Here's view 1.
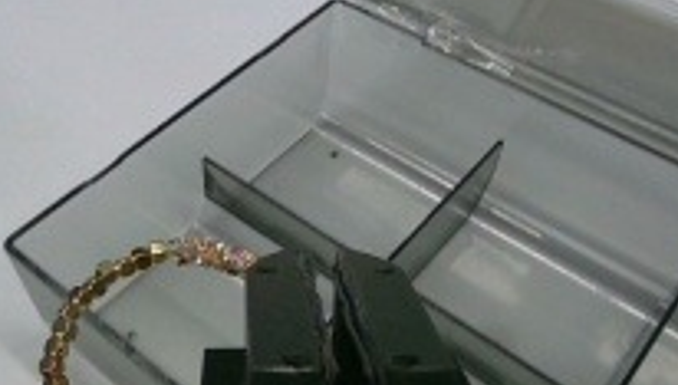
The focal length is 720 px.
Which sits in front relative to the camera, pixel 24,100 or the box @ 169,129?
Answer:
The box @ 169,129 is nearer the lens.
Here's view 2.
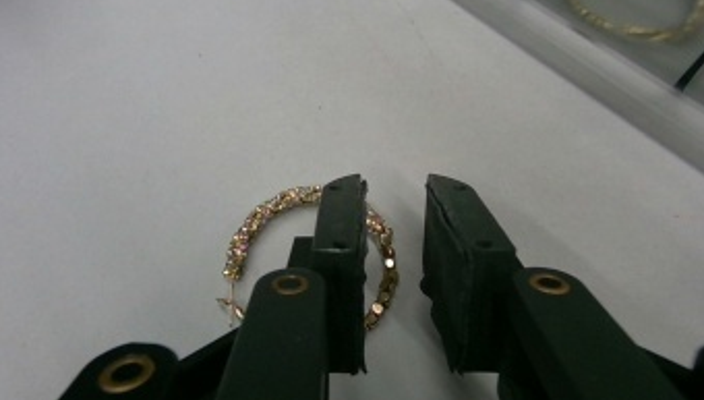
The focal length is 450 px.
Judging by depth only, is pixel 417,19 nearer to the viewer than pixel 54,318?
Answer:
No.
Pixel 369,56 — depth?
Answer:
14.6 centimetres, roughly.
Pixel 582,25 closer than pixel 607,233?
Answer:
No.
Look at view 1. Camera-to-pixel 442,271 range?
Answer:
About 20.6 centimetres.
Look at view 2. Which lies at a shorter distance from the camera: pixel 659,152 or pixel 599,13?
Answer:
I'd say pixel 659,152.
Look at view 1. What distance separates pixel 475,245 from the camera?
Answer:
I'd estimate 21.3 centimetres.
